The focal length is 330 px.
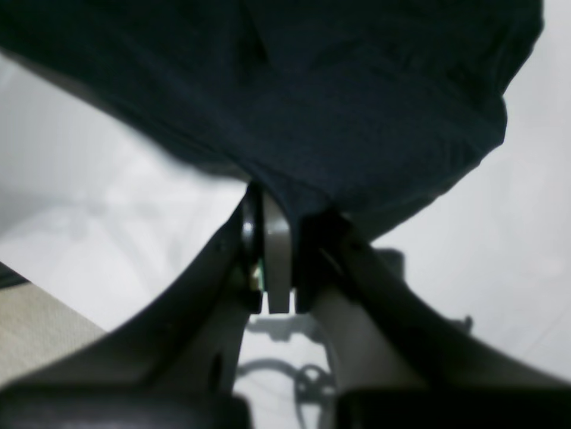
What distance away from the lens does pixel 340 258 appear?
0.266 ft

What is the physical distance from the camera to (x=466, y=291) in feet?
0.917

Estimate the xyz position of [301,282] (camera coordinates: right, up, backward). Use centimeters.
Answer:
(0.5, -2.1, -10.1)

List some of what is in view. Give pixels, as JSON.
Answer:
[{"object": "t-shirt", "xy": [319, 90]}]

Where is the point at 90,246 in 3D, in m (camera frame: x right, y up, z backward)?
(-0.169, -0.028, -0.283)

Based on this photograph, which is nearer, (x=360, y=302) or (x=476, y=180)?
(x=360, y=302)

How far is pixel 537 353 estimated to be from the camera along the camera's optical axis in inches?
11.24

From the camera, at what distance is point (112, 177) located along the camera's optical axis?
0.275 m

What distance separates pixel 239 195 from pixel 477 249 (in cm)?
20.5

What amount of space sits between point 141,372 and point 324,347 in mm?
266

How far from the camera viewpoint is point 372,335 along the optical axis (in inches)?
2.44

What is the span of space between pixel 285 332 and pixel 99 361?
10.01 inches

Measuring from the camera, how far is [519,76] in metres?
0.256

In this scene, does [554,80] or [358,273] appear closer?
[358,273]

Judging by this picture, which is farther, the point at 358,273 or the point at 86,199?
the point at 86,199

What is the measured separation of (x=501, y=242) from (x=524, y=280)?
40 mm

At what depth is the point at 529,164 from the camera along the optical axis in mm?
264

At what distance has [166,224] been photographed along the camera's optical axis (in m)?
0.279
